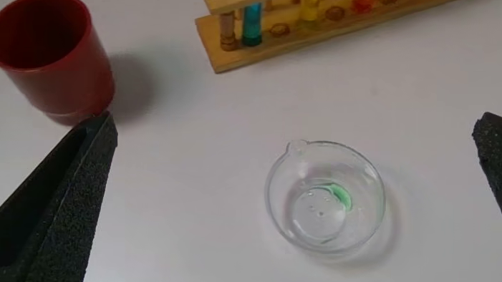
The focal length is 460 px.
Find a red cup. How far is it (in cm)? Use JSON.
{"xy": [44, 47], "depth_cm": 41.3}
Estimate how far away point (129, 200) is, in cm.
38.4
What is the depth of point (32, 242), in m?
0.080
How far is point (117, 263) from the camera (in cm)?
35.9
